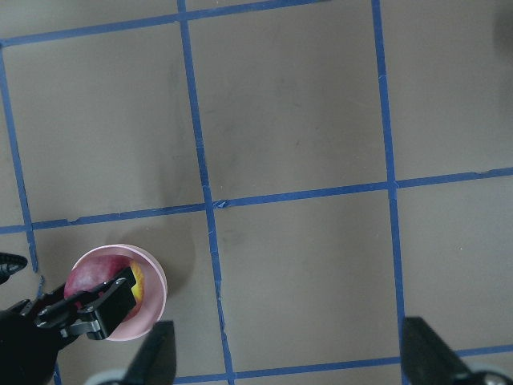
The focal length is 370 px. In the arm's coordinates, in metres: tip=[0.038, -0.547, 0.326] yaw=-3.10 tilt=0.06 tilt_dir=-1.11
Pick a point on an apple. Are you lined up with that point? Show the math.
Apple: at (94, 270)
Where the gripper would land: (275, 225)
Gap right in the picture ≈ -0.206 m
Gap up in the picture ≈ -0.038 m
Picture right, in the arm's axes = (cos(yaw), sin(yaw)) = (cos(-3.10), sin(-3.10)) = (-0.999, -0.042)
Picture up, in the arm's axes = (-sin(yaw), cos(yaw)) = (0.042, -0.999)
Move = gap right × picture right + gap up × picture up = -0.206 × (-0.999, -0.042) + (-0.038) × (0.042, -0.999) = (0.204, 0.047) m
New position = tip + move = (0.038, -0.547) + (0.204, 0.047) = (0.242, -0.500) m
Distance to move = √(0.204² + 0.047²) = 0.209 m
Lined up (within 0.02 m)? 0.209 ≥ 0.02, so no
